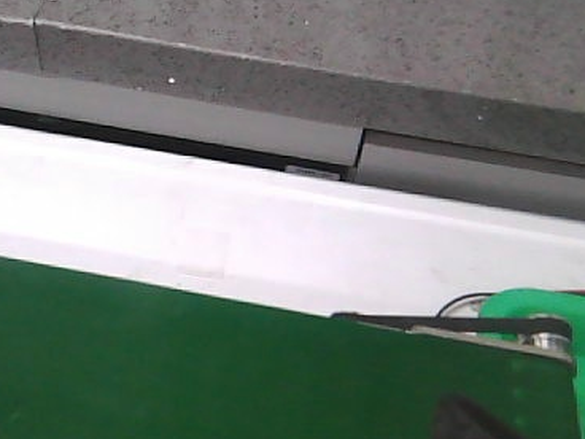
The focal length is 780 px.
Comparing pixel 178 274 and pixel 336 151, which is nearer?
pixel 178 274

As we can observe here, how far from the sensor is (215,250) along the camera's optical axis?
0.50m

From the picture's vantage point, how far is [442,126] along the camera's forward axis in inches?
19.93

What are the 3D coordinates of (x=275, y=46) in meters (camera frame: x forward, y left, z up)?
(0.500, 0.011, 0.108)

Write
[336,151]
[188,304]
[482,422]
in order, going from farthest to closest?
[336,151] > [188,304] > [482,422]

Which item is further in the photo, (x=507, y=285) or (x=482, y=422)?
(x=507, y=285)

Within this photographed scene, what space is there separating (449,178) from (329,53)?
5.01 inches

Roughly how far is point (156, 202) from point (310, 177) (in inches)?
4.47

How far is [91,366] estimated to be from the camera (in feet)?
1.15

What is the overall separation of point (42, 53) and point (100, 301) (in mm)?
209

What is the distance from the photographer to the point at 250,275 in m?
0.49

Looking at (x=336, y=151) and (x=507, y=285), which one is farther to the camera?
(x=336, y=151)

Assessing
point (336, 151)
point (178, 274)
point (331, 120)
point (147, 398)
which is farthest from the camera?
point (336, 151)

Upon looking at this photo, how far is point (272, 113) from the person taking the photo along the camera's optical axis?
53.6 cm

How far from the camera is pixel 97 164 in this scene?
0.54m

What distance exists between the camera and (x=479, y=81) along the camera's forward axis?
0.50 meters

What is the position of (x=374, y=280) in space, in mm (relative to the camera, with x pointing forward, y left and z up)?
(500, -51, -39)

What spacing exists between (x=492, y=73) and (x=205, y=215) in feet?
0.66

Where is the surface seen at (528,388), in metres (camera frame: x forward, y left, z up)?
(0.374, -0.108, -0.078)

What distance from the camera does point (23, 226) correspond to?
19.43 inches

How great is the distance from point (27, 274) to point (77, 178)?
6.37 inches

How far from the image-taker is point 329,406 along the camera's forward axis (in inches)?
13.95

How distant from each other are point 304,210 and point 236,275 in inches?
3.02
